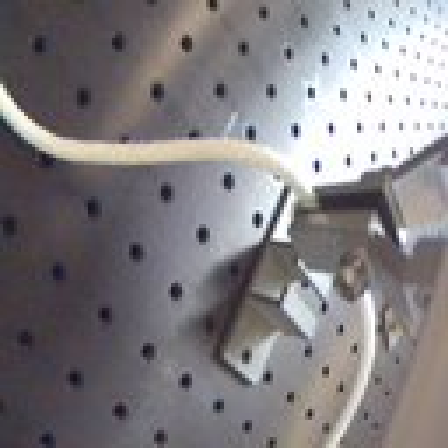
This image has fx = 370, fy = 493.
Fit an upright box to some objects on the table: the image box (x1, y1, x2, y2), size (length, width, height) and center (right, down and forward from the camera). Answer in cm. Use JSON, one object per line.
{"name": "metal bracket", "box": [220, 242, 318, 385], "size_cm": [5.4, 3.7, 2.9], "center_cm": [2.8, 3.9, 18.8]}

